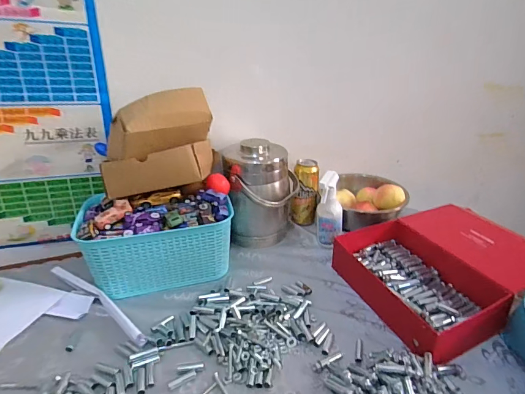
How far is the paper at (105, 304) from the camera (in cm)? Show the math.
Opposite edges: (59, 267), (147, 342)
True size: about 20.8 cm
Size in pixels = sqrt((147 - 59)^2 + (342 - 267)^2) = 116 px
Focal length: about 360 px
Depth = focal length * true size / size in pixels = 360 * 20.8 / 116 = 64.6 cm
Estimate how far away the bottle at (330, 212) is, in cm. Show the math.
Opposite edges: (329, 170), (329, 245)
True size: about 17.3 cm
Size in pixels = 245 - 170 = 75 px
Depth = focal length * true size / size in pixels = 360 * 17.3 / 75 = 83.0 cm
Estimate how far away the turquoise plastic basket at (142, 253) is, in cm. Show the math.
Opposite edges: (70, 237), (230, 240)
True size: about 32.8 cm
Size in pixels = sqrt((230 - 70)^2 + (240 - 237)^2) = 160 px
Depth = focal length * true size / size in pixels = 360 * 32.8 / 160 = 73.8 cm
